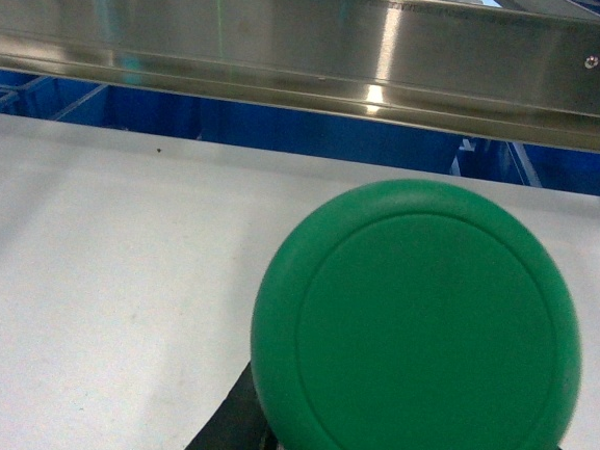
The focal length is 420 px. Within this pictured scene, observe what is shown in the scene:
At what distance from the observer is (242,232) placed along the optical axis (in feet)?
1.25

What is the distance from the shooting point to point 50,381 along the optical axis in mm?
282

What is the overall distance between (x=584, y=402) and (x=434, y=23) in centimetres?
30.0

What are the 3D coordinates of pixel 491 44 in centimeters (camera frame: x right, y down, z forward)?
(14.9, -14.1, 31.9)

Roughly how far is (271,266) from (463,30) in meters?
0.32

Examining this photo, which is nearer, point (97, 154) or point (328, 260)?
point (328, 260)

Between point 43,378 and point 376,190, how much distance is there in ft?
1.00

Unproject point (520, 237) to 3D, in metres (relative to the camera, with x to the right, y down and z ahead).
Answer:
(0.034, 0.002, 0.063)

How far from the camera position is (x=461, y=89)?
0.34 metres

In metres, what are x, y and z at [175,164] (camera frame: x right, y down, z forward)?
(-0.129, -0.062, 0.439)

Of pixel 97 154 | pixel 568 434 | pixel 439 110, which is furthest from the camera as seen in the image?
pixel 97 154

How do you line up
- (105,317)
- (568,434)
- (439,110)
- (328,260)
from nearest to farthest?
(328,260) < (568,434) < (105,317) < (439,110)

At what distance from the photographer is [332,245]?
6.2 centimetres

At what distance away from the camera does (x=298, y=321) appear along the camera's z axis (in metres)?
0.06

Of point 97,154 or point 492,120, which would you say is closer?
point 492,120

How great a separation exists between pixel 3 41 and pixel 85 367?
297 mm

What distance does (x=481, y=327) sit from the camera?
0.06 metres

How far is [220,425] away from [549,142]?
40.2 centimetres

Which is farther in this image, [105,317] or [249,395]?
[105,317]

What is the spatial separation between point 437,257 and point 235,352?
266 millimetres

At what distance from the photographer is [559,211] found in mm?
429

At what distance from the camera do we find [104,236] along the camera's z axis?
0.37 metres

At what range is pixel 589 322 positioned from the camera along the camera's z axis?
1.097 ft
